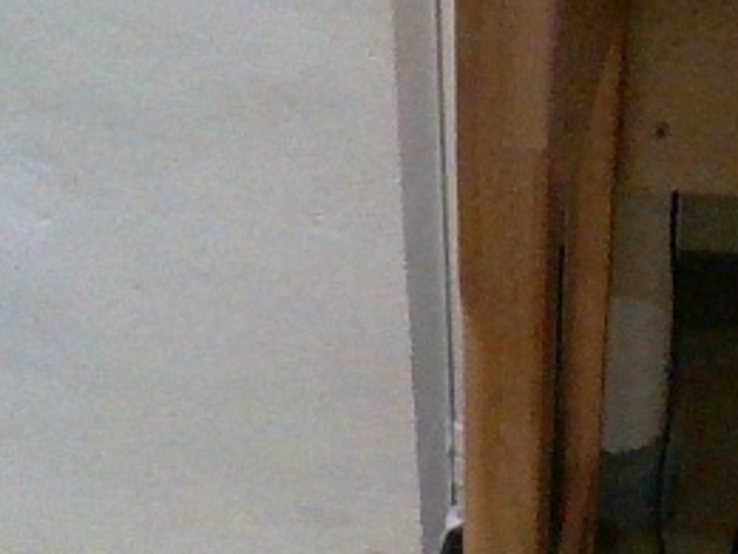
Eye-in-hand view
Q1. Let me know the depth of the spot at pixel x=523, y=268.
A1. It's about 46 centimeters away.

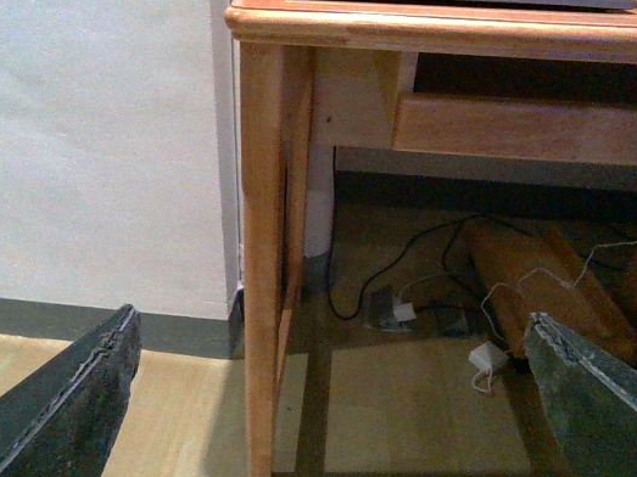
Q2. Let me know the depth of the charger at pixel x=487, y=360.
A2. It's about 104 centimeters away.

